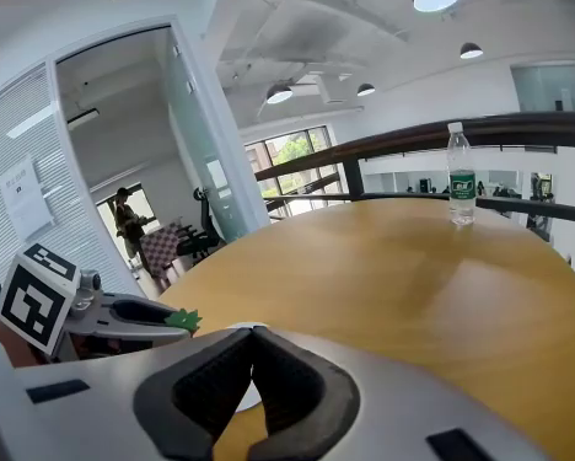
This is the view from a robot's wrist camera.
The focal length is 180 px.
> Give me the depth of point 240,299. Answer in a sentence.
The camera is separated from point 240,299 by 0.39 m.
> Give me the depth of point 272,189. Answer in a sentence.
The camera is separated from point 272,189 by 4.90 m.
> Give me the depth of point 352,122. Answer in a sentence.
The camera is separated from point 352,122 by 6.00 m.
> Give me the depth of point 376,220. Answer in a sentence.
The camera is separated from point 376,220 by 0.54 m.
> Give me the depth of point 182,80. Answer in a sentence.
The camera is separated from point 182,80 by 1.06 m.
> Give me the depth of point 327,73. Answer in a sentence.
The camera is separated from point 327,73 by 3.42 m.
